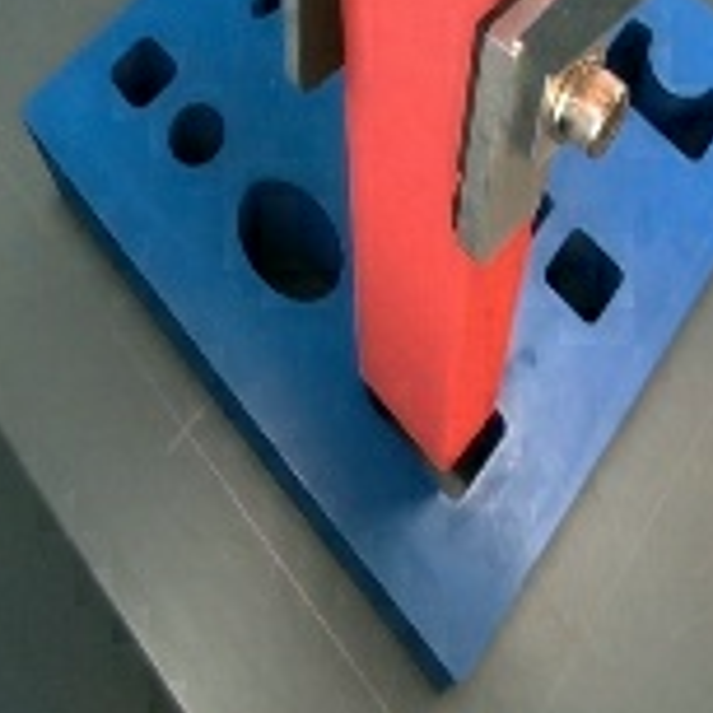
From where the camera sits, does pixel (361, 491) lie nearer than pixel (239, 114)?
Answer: Yes
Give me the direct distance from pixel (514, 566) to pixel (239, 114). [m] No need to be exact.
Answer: Straight line: 0.16 m.
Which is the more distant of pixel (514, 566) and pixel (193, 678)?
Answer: Pixel (193, 678) is further.
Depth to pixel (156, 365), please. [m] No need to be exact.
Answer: Its depth is about 0.31 m.
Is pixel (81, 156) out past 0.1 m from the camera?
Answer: Yes
